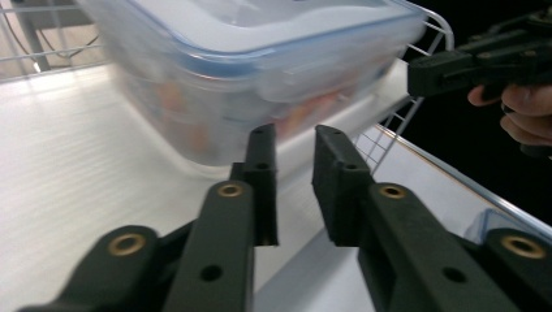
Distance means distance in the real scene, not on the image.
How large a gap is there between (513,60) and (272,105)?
0.170 m

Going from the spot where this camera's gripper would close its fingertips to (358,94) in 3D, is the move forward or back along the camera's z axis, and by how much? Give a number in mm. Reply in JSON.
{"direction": "forward", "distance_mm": 97}

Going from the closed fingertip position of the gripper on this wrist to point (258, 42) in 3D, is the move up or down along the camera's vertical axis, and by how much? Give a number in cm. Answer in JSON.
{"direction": "up", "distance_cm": 4.1}

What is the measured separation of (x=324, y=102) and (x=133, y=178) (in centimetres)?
28.6

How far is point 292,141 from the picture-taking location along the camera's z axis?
0.559ft

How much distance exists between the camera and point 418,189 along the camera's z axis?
47.1cm

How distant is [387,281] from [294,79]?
0.269 feet

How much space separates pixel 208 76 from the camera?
0.087 metres

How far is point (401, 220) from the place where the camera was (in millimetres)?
65

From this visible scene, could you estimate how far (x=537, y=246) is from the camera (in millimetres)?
62

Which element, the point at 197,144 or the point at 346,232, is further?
the point at 197,144

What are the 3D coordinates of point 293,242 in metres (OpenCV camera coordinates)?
(0.021, 0.103, 0.337)

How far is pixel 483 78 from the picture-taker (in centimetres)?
18.5

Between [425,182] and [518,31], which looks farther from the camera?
[425,182]

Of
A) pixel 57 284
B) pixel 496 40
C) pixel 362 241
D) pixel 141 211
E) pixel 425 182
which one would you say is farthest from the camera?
pixel 425 182

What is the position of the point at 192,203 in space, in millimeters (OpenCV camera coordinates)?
(-103, 58, 347)

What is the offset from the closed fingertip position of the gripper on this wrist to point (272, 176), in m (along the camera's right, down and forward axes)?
(-0.011, 0.004, -0.028)

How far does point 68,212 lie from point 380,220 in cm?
35.3

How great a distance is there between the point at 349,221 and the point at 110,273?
0.064 m

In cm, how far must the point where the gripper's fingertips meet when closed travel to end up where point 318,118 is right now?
7.7

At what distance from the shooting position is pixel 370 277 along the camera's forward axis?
0.076 meters

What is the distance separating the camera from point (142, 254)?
2.33 inches

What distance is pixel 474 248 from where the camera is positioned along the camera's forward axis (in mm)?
66

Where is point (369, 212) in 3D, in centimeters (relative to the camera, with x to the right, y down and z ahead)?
(2.5, 1.5, 7.6)

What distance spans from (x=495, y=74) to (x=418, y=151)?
0.392 metres

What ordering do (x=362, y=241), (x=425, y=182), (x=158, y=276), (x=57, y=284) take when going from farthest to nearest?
1. (x=425, y=182)
2. (x=57, y=284)
3. (x=362, y=241)
4. (x=158, y=276)

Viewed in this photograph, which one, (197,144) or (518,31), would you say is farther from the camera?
(518,31)
